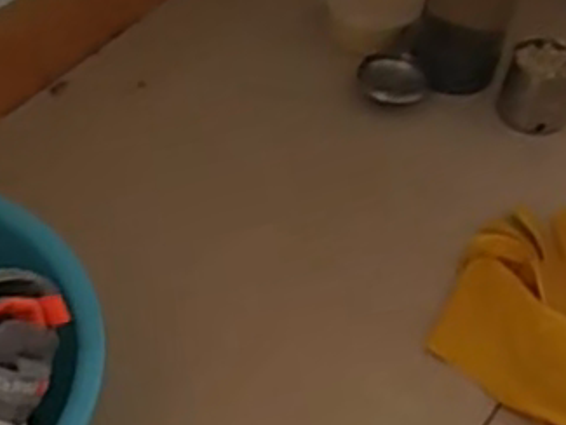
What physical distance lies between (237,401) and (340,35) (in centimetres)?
53.8

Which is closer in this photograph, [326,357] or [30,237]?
[30,237]

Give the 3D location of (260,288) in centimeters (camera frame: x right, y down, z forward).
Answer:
(-2.3, 7.7, 109.9)

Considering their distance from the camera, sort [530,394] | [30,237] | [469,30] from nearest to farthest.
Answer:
[30,237] < [530,394] < [469,30]

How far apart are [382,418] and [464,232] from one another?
0.840 ft

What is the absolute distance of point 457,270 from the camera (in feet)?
3.602

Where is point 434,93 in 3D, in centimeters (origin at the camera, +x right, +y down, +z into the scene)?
(18.2, -14.4, 134.8)

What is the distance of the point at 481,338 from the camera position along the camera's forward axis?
1.033 meters

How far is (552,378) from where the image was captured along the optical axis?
0.999 m

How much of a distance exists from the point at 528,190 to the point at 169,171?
40.2cm

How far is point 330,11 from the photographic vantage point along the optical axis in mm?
1366

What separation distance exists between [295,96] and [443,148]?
180 mm

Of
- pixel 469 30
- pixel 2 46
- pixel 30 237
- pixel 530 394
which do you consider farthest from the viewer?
pixel 469 30

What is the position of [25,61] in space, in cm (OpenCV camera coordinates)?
(-28.3, -16.6, 117.7)

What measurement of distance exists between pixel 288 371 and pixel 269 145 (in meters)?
0.296

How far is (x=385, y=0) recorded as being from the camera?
138.4 cm

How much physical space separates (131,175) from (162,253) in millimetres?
110

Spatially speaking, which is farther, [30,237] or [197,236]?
[197,236]

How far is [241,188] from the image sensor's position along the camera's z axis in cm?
118.6

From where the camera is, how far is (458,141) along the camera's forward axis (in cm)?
129.7

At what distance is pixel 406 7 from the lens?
1387mm

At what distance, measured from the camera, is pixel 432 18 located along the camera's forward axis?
1336 mm

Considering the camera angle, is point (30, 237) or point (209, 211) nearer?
point (30, 237)
